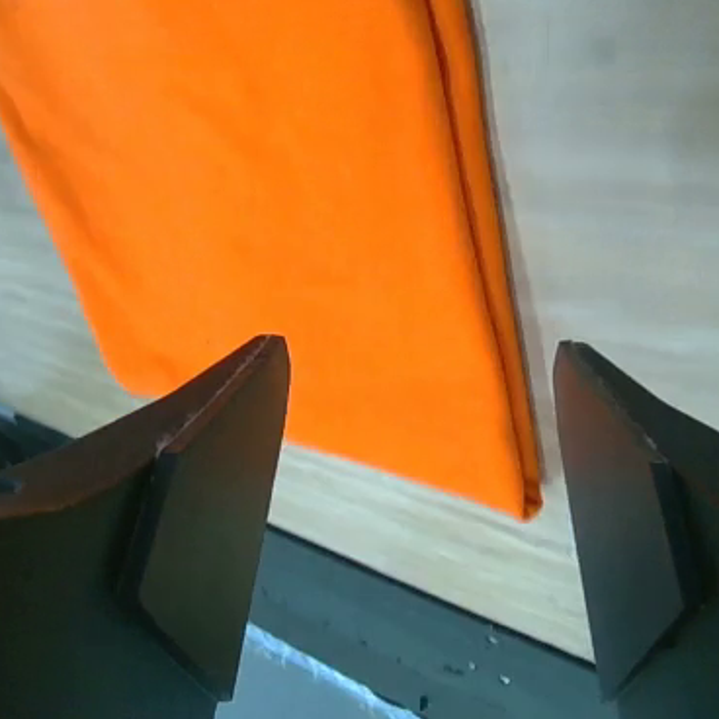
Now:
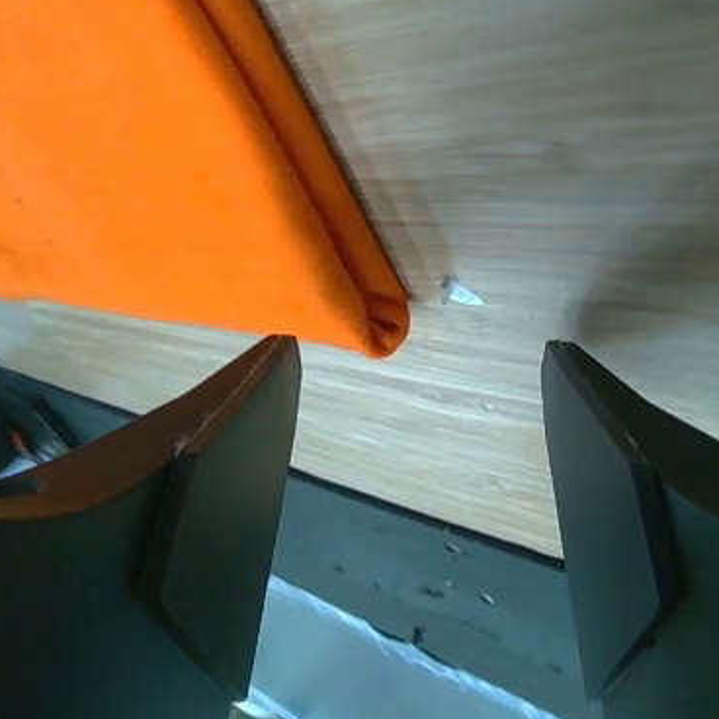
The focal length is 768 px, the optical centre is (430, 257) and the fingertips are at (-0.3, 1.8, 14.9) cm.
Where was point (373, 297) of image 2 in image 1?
[525, 481]
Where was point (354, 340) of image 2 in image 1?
[506, 505]
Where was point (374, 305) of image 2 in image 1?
[525, 486]
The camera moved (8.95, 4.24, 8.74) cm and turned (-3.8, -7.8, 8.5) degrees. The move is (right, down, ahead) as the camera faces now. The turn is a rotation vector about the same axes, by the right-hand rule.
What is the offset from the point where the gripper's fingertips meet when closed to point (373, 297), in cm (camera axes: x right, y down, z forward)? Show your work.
Same point in image 1: (525, 481)
Lens distortion: small
With the camera's turn undone = (525, 481) rotated by (3.8, 7.8, -8.5) degrees = (660, 408)
Disparity in x = 660 − 373 = 287 px
Pixels from centre = 660 − 430 = 230 px
Depth = (focal length × move right − pixels from centre × move ahead) ÷ disparity = (768 × 8.95 − 230 × 8.74) ÷ 287 = (6873.6 − 2010.2) ÷ 287 = 4863.4 ÷ 287 = 16.9 cm
Right of the camera = (x − centre x) × depth ÷ focal length = (373 − 430) × 16.9 ÷ 768 = -1.3 cm
Down from the camera = (y − centre y) × depth ÷ focal length = (297 − 257) × 16.9 ÷ 768 = 0.9 cm
Offset = (right, down, depth) − fingertips = (-1.3, 0.9, 16.9) − (-0.3, 1.8, 14.9) = (-1.0, -0.9, 2.0) cm
Is that point where the fingertips would close? no
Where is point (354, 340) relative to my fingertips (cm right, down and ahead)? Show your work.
Same point in image 1: (506, 505)
Lens distortion: small
With the camera's turn undone = (506, 505) rotated by (3.8, 7.8, -8.5) degrees = (644, 434)
Disparity in x = 644 − 354 = 290 px
Pixels from centre = 644 − 430 = 214 px
Depth = (focal length × move right − pixels from centre × move ahead) ÷ disparity = (768 × 8.95 − 214 × 8.74) ÷ 290 = (6873.6 − 1870.36) ÷ 290 = 5003.24 ÷ 290 = 17.3 cm
Right of the camera = (x − centre x) × depth ÷ focal length = (354 − 430) × 17.3 ÷ 768 = -1.7 cm
Down from the camera = (y − centre y) × depth ÷ focal length = (340 − 257) × 17.3 ÷ 768 = 1.9 cm
Offset = (right, down, depth) − fingertips = (-1.7, 1.9, 17.3) − (-0.3, 1.8, 14.9) = (-1.4, 0.1, 2.4) cm
Is that point where the fingertips would close? maybe
